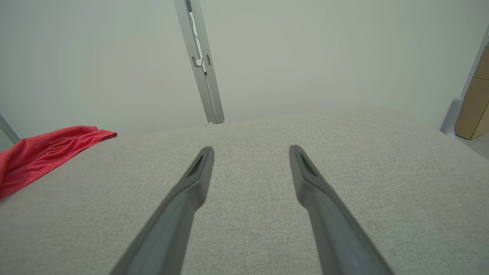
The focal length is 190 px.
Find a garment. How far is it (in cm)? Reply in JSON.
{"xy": [39, 153], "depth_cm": 40.4}
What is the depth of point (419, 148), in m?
0.30
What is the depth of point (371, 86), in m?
0.71
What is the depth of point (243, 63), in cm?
68.1
